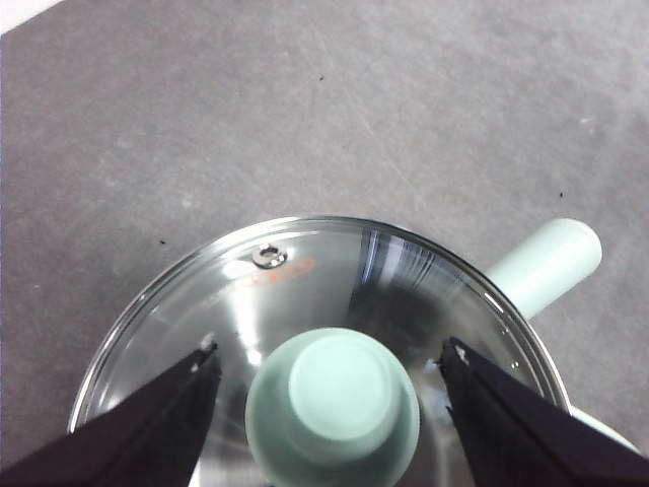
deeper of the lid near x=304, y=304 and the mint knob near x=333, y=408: The lid.
